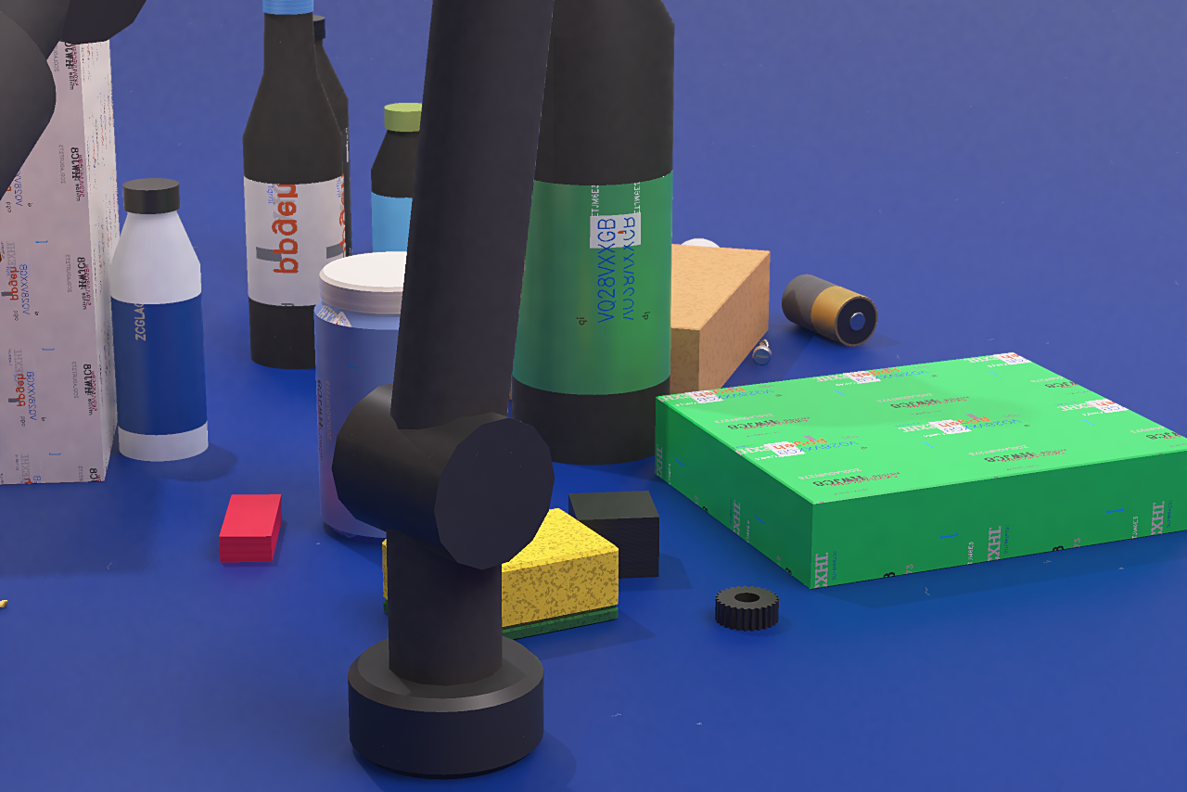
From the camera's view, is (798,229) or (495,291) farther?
(798,229)

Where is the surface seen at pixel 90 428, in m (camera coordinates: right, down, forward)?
(-0.265, 0.017, 1.355)

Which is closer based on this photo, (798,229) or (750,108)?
(798,229)

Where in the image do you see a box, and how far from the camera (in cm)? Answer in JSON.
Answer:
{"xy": [920, 467], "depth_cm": 125.5}

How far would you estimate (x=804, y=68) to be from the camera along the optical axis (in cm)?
256.5

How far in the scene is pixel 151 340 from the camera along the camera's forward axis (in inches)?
54.24

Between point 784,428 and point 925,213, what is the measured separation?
68.7 centimetres

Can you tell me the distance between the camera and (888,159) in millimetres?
2149

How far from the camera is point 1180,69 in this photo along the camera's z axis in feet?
8.42

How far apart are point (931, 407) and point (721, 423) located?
0.376 feet

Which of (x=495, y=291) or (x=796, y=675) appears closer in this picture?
(x=495, y=291)

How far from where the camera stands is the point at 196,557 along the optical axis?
4.129 feet

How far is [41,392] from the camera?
134.6cm

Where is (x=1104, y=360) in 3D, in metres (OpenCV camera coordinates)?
(0.316, -0.022, 1.588)

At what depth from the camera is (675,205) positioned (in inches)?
78.24

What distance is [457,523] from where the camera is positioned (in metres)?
0.99

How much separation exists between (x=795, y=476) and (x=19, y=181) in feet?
1.39

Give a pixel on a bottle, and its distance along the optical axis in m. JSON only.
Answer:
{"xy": [290, 190], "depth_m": 1.531}

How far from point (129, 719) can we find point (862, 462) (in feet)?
1.28
